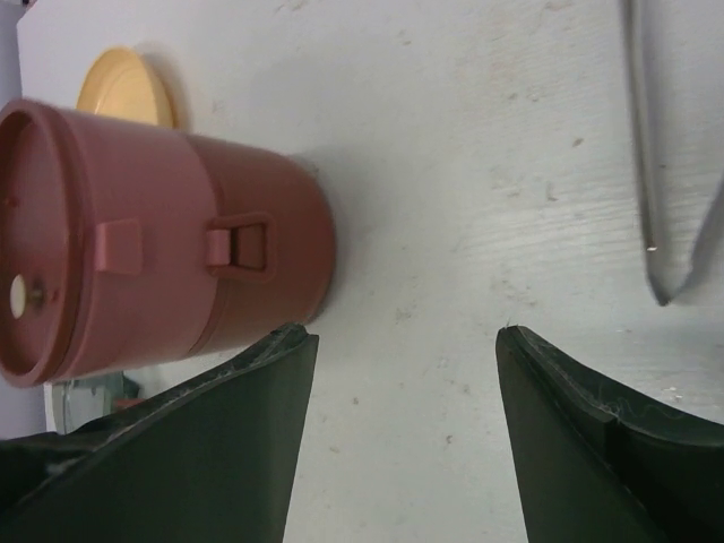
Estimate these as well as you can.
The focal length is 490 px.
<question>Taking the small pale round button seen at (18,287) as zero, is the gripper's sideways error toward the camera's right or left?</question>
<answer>Right.</answer>
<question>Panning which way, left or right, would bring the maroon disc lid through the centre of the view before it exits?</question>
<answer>Left.</answer>
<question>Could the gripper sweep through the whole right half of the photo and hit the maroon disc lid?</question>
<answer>No.</answer>
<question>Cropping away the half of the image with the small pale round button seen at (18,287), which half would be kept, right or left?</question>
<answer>Right.</answer>
